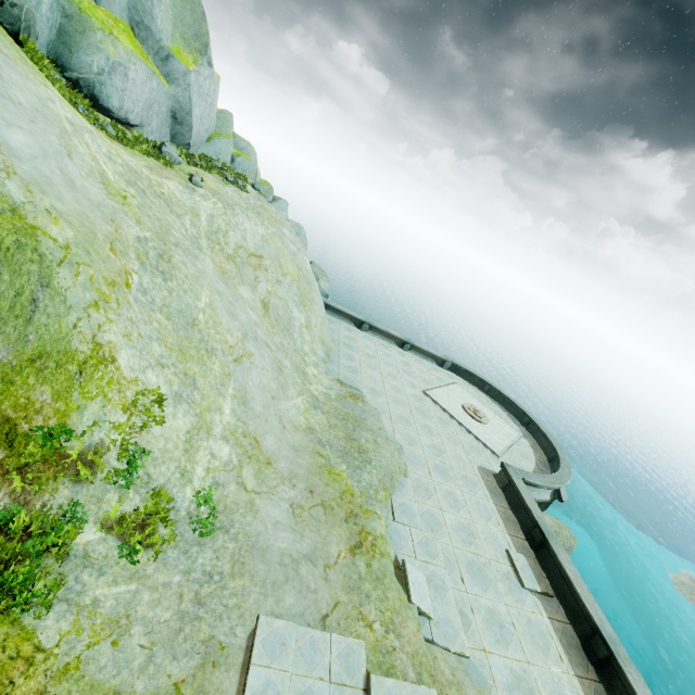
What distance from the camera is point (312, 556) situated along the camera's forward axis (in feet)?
28.4

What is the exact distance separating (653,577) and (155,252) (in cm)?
5532

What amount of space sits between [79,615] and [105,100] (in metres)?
17.0

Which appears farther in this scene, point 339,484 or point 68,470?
point 339,484

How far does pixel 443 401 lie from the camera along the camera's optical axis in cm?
2214

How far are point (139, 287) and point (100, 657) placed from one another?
23.9 feet

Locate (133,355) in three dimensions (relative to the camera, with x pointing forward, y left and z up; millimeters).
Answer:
(7980, 4925, -187)

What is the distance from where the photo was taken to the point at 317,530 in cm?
935

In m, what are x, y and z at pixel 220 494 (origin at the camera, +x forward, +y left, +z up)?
(8.66, 3.15, -3.67)

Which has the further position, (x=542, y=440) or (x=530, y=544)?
(x=542, y=440)

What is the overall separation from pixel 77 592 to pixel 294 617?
4.03m

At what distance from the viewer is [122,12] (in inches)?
587

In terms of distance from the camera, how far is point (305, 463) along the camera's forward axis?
11180mm

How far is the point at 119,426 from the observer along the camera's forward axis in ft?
23.9

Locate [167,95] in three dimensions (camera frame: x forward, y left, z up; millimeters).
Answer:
(16828, 8703, 12227)

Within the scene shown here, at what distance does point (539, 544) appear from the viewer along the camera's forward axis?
13727mm

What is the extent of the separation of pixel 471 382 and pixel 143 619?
2601 centimetres

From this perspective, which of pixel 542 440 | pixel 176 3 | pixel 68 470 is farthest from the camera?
pixel 542 440

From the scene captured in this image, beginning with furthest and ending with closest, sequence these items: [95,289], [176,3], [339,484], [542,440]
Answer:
1. [542,440]
2. [176,3]
3. [339,484]
4. [95,289]

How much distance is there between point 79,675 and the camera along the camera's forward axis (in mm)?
5074

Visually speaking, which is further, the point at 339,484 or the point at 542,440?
the point at 542,440

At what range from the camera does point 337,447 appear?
12.6m

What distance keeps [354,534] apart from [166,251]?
32.1ft
